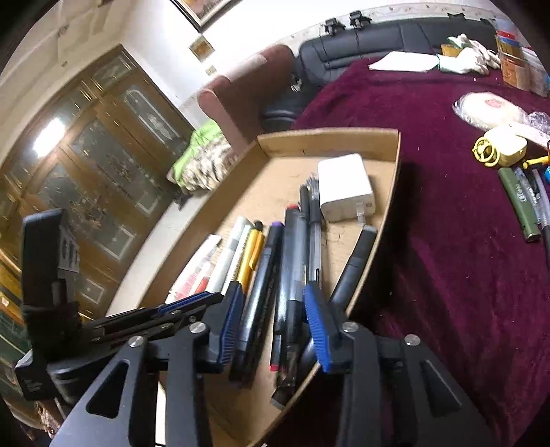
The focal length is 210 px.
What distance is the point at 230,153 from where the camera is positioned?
58.99 inches

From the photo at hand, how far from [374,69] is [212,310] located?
63.4 centimetres

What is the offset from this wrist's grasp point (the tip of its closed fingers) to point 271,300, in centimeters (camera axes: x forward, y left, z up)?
(3.3, 0.3, -1.8)

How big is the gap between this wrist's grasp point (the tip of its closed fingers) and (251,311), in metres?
0.039

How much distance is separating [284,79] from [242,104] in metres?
0.479

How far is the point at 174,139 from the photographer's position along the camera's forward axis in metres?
2.672

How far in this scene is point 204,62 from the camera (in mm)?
1751

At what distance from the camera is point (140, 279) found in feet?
6.628

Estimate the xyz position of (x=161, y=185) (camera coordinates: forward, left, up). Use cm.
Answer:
(265.8, 161.2, 65.1)

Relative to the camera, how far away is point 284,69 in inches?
50.32

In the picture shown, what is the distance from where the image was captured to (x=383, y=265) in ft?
0.465

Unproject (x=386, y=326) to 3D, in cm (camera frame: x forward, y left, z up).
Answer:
(11.5, -7.4, -6.3)

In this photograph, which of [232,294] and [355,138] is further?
[355,138]

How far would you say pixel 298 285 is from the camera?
147 millimetres

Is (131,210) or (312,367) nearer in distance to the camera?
(312,367)

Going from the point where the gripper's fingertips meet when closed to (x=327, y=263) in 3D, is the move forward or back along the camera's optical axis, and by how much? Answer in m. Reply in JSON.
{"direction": "forward", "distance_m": 0.033}

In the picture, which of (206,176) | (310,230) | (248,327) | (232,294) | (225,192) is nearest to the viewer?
(232,294)

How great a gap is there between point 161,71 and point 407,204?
335.8 centimetres

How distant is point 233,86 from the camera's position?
106.0 cm

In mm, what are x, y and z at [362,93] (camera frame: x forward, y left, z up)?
(332, -178, 277)

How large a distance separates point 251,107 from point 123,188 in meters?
2.159

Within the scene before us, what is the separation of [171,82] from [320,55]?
88.63 inches

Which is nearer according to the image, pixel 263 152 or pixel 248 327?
pixel 248 327

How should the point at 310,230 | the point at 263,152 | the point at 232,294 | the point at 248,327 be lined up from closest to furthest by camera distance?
the point at 232,294 → the point at 248,327 → the point at 310,230 → the point at 263,152

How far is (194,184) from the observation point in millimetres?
2021

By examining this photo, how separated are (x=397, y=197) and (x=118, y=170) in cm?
305.9

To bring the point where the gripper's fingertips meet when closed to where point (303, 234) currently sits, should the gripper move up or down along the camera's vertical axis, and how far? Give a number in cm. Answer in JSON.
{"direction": "up", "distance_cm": 3.4}
